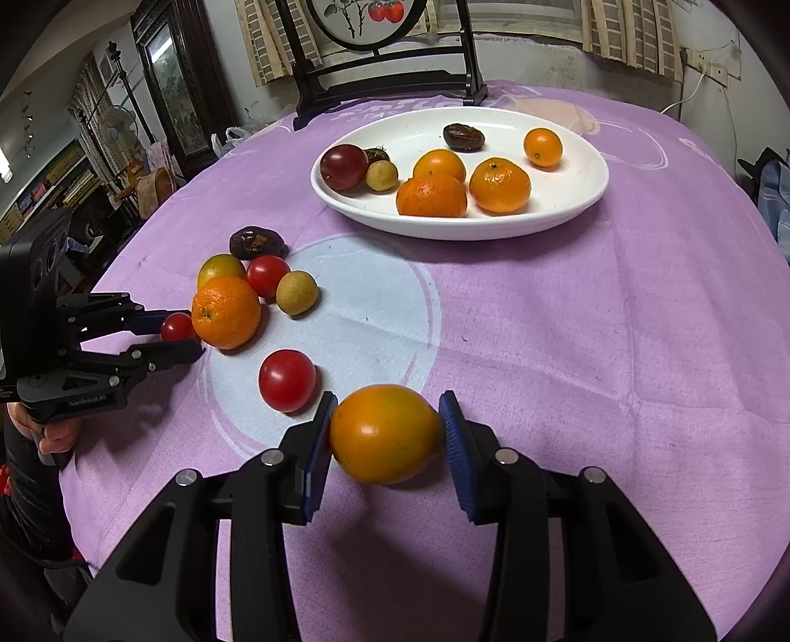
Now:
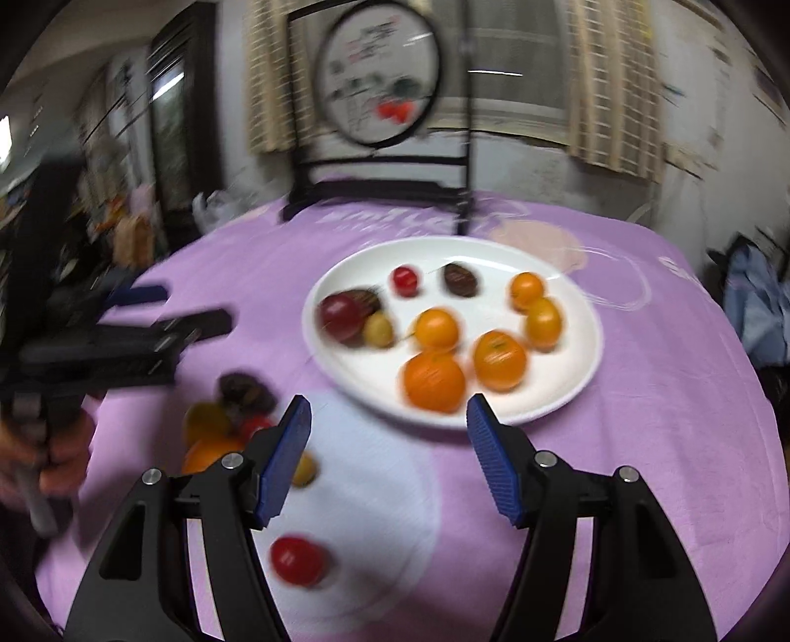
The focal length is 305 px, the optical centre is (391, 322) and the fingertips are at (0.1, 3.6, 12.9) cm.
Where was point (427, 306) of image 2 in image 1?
[428, 152]
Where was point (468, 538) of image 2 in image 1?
[468, 351]
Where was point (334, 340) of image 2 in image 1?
[339, 188]
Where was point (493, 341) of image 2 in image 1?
[492, 164]
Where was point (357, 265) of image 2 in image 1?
[363, 134]
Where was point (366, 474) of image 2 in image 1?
[368, 295]
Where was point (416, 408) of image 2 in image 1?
[415, 220]
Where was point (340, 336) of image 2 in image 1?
[345, 183]
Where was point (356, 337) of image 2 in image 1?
[361, 181]
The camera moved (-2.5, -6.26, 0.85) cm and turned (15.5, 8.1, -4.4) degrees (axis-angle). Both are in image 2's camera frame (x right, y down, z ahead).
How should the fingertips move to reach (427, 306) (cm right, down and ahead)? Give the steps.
Same point in image 1: (428, 152)
Lens distortion: too large to triangulate
Depth by eye ≈ 29.2 cm
Right of the camera = (x − centre x) × depth ÷ focal length = (427 − 391) × 29.2 ÷ 305 = 3.4 cm
Down from the camera = (y − centre y) × depth ÷ focal length = (306 − 322) × 29.2 ÷ 305 = -1.5 cm
Offset = (right, down, depth) − fingertips = (3.4, -1.5, 29.2) − (0.1, 3.6, 12.9) = (3.3, -5.1, 16.3) cm
Between the fingers? no
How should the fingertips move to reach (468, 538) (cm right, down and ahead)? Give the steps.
Same point in image 1: (468, 351)
Lens distortion: too large to triangulate
Depth by eye ≈ 13.1 cm
Right of the camera ≈ 4.2 cm
Down from the camera ≈ 11.7 cm
Offset = (right, down, depth) − fingertips = (4.2, 11.7, 13.1) − (0.1, 3.6, 12.9) = (4.1, 8.1, 0.2) cm
Between the fingers? no
